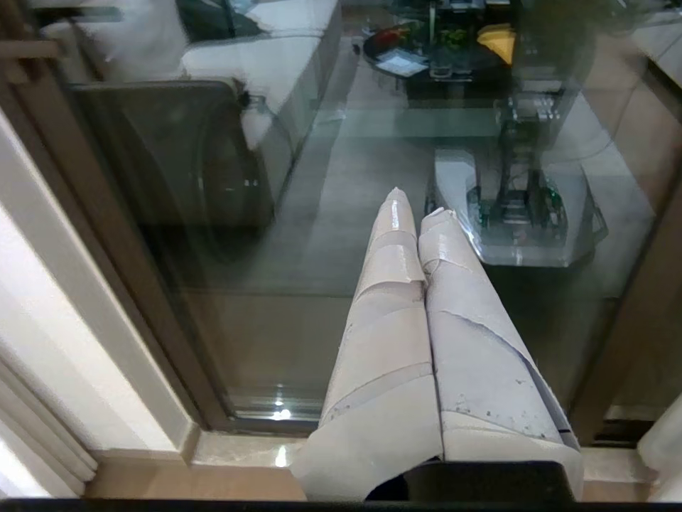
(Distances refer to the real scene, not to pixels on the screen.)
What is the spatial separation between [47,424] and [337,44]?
42.01 inches

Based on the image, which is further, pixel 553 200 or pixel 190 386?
pixel 190 386

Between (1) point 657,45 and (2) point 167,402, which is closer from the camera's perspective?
(1) point 657,45

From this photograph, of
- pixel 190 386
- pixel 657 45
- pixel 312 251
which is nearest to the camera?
pixel 657 45

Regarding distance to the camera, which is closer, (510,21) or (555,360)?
(510,21)

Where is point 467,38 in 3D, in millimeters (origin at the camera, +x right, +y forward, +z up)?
(153, 552, 261)

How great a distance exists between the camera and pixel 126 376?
971 mm

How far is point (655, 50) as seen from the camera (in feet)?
1.723

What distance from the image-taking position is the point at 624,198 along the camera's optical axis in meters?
0.664

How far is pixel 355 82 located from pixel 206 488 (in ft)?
3.396

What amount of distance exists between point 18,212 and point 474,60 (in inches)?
26.29

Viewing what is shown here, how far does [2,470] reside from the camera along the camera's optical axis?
0.854 m

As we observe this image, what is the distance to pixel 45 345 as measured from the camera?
90.2 cm

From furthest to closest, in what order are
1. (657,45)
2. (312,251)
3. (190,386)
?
(190,386)
(312,251)
(657,45)

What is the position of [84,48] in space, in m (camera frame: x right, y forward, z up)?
(-0.324, 0.618, 0.264)

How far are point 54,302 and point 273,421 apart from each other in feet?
2.016

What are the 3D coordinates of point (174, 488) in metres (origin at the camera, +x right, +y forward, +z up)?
(-0.412, 1.170, -0.579)

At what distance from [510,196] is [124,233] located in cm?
63.4

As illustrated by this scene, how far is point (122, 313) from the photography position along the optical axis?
3.079ft

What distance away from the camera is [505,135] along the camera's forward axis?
628mm

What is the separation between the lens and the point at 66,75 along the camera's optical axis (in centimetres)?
64.2

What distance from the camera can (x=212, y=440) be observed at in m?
1.247

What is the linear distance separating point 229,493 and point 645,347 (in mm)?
1005
